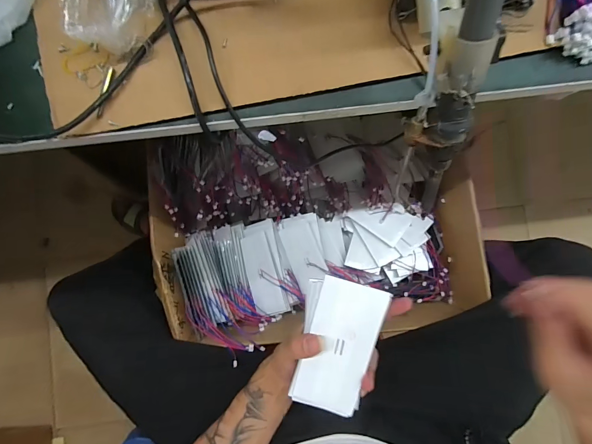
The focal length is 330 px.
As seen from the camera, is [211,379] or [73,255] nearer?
[211,379]

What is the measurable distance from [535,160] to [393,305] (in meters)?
0.972

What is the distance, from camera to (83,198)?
1055 mm

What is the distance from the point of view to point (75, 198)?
103.4 cm

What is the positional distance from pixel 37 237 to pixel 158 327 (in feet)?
2.413

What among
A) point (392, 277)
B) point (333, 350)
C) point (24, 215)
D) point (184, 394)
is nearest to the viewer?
point (333, 350)

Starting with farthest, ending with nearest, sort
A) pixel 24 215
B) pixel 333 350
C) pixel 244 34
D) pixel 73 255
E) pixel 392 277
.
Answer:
pixel 73 255 > pixel 24 215 > pixel 392 277 > pixel 333 350 > pixel 244 34

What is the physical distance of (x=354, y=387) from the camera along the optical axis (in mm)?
338

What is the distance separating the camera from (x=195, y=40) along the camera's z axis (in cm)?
27.2

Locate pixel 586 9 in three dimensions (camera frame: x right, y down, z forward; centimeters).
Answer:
(22.6, -16.6, 25.5)

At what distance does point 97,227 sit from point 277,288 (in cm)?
86.9

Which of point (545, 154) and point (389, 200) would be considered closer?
point (389, 200)

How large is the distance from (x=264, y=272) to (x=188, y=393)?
0.240 metres

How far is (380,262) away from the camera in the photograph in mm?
604

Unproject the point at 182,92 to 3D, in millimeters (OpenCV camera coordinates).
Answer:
(-93, -107, 264)

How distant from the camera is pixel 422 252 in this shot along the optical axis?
23.98 inches

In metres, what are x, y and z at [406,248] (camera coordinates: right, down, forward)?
(0.200, 0.048, 0.600)

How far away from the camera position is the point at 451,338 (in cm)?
48.2

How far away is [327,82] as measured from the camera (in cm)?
27.2

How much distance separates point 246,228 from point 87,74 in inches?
15.02

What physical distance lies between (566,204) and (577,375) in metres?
1.112

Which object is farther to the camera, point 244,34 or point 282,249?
point 282,249

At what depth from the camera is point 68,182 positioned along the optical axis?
99.6 centimetres
